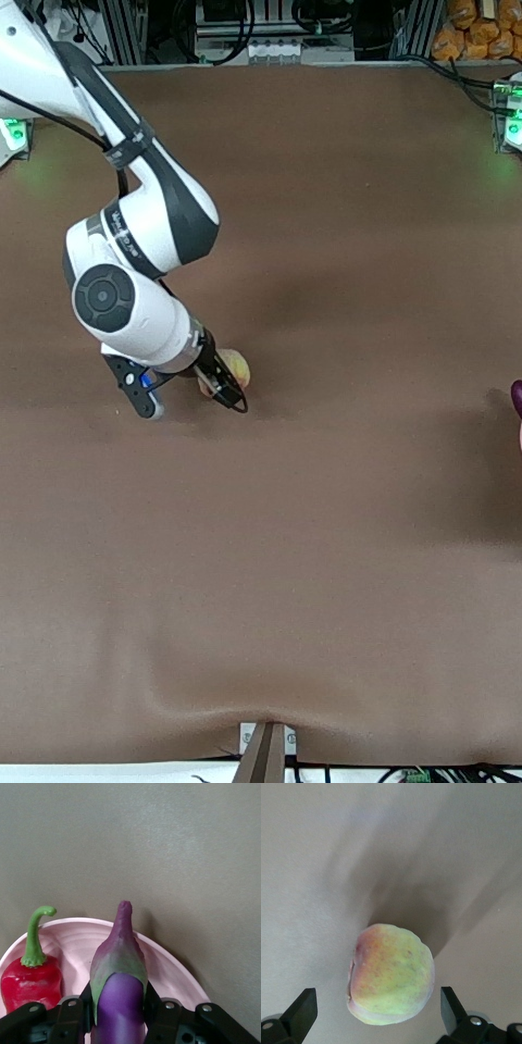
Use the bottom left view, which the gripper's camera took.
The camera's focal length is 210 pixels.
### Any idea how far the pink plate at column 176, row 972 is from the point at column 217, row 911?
About 5 cm

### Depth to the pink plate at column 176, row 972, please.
About 14 cm

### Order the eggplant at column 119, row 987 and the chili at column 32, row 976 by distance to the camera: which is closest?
The eggplant

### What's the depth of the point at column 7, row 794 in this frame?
About 18 cm

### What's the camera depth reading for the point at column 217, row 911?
About 14 cm

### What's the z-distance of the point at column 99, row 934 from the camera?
About 16 cm

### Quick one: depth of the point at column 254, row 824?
About 13 cm

